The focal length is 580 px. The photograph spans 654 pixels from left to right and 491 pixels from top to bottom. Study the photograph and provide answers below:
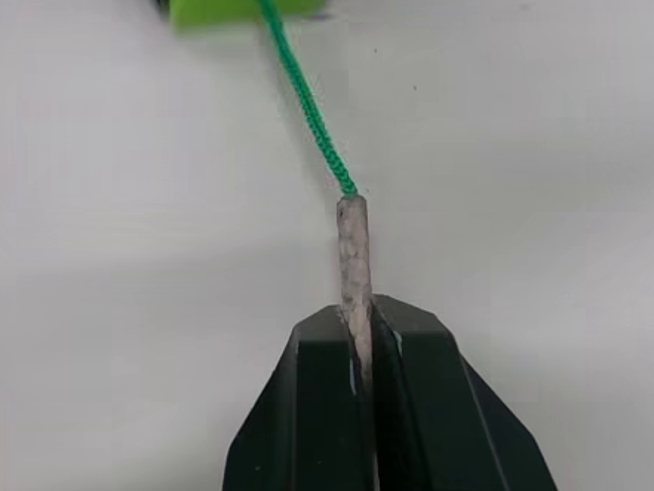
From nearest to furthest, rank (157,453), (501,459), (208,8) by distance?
(501,459) → (157,453) → (208,8)

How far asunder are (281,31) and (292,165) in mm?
28

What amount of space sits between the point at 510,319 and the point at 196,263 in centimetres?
5.6

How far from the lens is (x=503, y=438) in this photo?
2.58 inches

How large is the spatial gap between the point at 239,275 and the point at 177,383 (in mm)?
21

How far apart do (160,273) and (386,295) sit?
0.039 meters

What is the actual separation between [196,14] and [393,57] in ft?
0.131

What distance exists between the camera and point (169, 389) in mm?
94

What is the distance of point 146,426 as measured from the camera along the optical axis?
3.57 inches

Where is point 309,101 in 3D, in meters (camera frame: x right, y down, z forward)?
(-0.003, -0.027, 0.111)

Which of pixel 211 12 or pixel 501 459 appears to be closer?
pixel 501 459

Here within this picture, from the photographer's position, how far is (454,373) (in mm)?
70

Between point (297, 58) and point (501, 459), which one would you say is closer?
point (501, 459)

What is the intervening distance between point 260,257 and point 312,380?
0.038 metres

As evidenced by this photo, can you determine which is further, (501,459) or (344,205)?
(344,205)

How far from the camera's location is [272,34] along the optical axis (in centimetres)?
11.7

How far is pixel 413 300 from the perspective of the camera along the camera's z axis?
0.100m

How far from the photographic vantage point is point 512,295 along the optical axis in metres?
0.103

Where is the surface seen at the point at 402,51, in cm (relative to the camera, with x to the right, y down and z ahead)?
(1.5, -3.9, 12.0)

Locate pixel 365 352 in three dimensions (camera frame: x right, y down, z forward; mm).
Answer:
(6, 16, 84)

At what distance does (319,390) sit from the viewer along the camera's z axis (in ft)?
0.220

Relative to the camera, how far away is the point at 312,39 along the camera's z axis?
12.0cm

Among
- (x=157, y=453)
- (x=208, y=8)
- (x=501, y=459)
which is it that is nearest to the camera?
(x=501, y=459)
